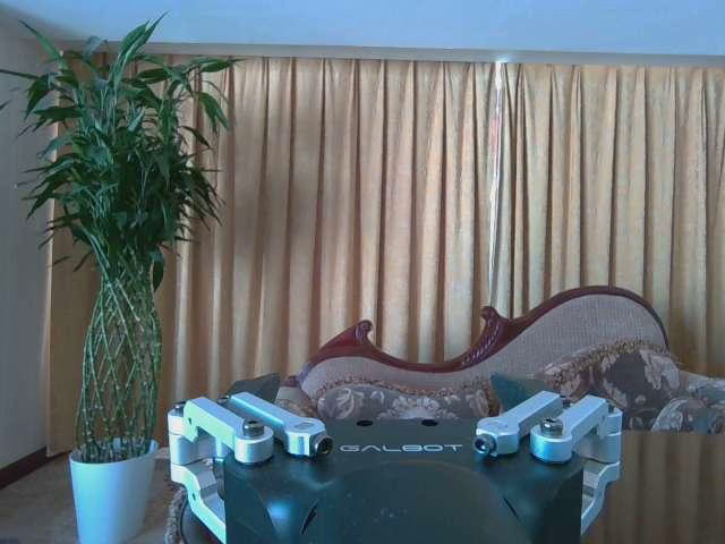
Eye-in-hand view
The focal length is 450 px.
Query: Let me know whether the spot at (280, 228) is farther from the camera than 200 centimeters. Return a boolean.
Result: true
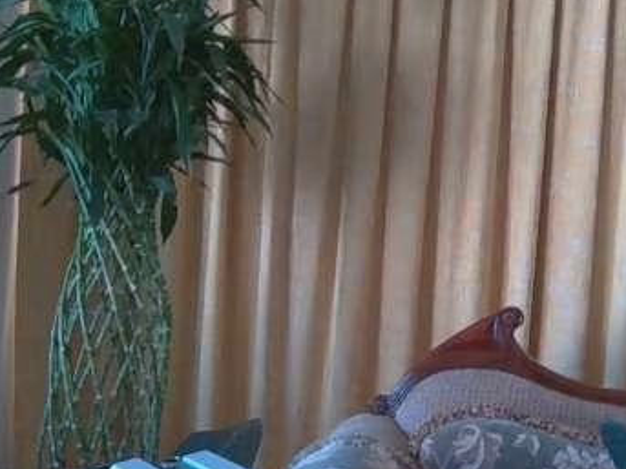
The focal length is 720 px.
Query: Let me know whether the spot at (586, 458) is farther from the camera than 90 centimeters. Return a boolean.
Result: true
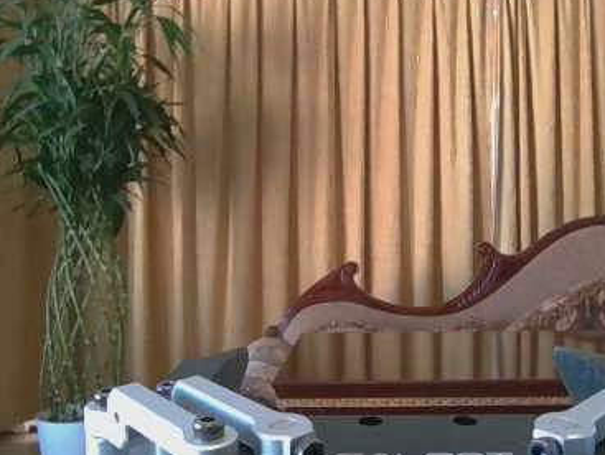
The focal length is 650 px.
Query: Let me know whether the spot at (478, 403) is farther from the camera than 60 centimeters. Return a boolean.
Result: true
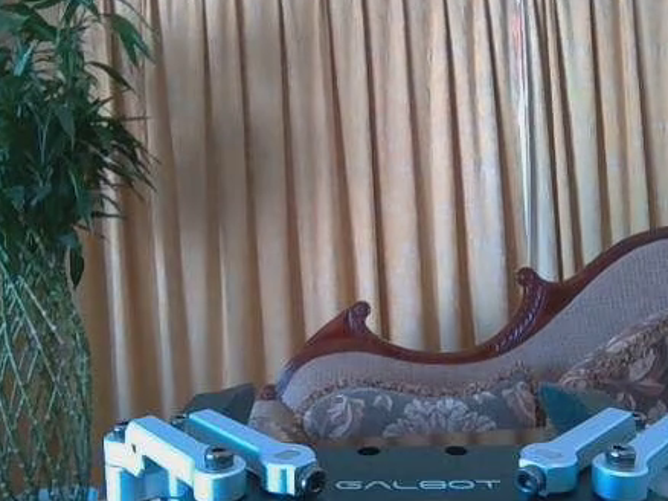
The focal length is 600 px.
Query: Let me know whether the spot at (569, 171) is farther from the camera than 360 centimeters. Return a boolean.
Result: false
